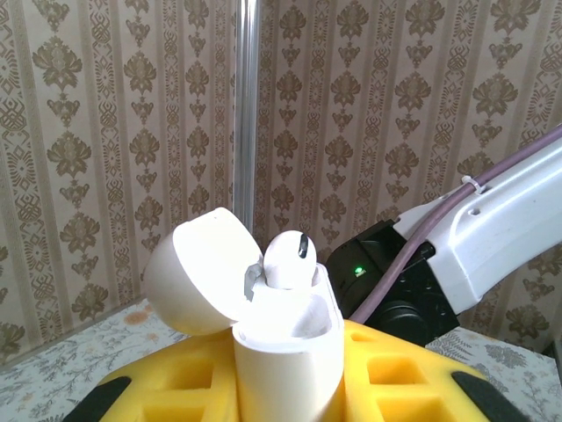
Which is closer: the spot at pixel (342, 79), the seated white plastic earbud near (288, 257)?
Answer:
seated white plastic earbud near (288, 257)
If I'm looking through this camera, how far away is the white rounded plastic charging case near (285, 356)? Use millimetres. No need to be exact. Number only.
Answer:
55
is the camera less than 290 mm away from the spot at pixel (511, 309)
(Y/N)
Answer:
N
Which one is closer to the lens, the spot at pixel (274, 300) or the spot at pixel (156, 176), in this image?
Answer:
spot at pixel (274, 300)
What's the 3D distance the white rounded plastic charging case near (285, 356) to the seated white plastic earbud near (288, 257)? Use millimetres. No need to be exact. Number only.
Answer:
28
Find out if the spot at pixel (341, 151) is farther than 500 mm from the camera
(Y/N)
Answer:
Y
